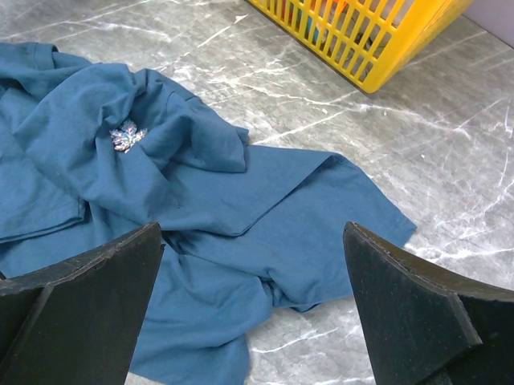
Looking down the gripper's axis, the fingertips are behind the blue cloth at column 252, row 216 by 5 inches.
